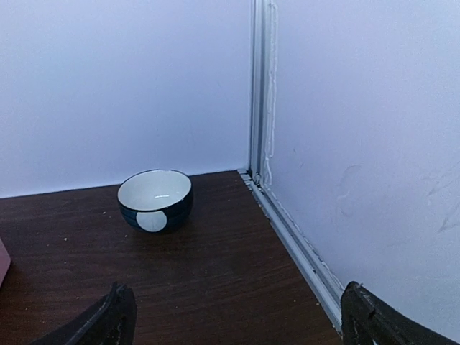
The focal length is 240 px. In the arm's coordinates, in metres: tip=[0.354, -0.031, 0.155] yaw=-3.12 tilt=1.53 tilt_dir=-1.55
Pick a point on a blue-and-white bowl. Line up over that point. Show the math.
Blue-and-white bowl: at (155, 198)
Spot straight below the gripper: below the image
Gap right in the image: about -0.128 m
Gap up in the image: about 0.259 m
Image right, in the arm's axes = (cos(yaw), sin(yaw)) = (cos(-3.12), sin(-3.12)) = (-1.000, -0.022)
Image up, in the arm's axes = (-sin(yaw), cos(yaw)) = (0.022, -1.000)
Move = gap right * image right + gap up * image up = -0.128 * (-1.000, -0.022) + 0.259 * (0.022, -1.000) = (0.134, -0.256) m
New position = tip + move = (0.354, -0.031) + (0.134, -0.256) = (0.488, -0.287) m
Distance to move = sqrt(0.134^2 + (-0.256)^2) = 0.289 m
Already lined up (within 0.02 m)? 0.289 >= 0.02, so no
